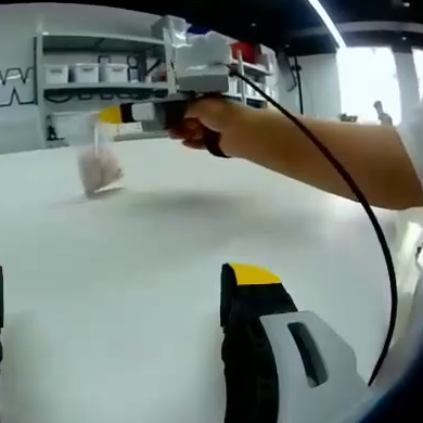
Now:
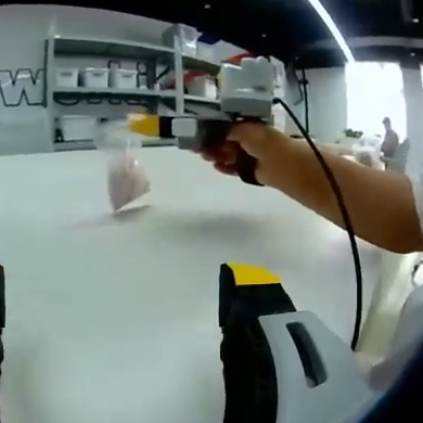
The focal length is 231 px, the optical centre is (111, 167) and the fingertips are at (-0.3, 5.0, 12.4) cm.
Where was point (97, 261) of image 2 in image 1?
[83, 251]
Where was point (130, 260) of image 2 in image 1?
[117, 247]
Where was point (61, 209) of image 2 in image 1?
[50, 202]
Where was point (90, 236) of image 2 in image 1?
[77, 226]
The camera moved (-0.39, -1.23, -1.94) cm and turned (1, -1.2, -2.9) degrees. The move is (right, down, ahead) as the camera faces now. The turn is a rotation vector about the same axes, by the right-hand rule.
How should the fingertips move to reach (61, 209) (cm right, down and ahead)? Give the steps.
In image 1: (50, 202)
Lens distortion: small
Without the rotation = (50, 202) rotated by (-1, 1.2, 2.9) degrees = (53, 203)
Parallax in x = 53 - 61 = -8 px, too small to triangulate
Depth by eye ≈ 34.7 cm
Right of the camera ≈ -7.7 cm
Down from the camera ≈ 6.6 cm
From the fingertips = (right, down, depth) - fingertips = (-7.7, 6.6, 34.7) - (-0.3, 5.0, 12.4) = (-7.4, 1.6, 22.3) cm
If I closed now, would that point be between the fingertips? no
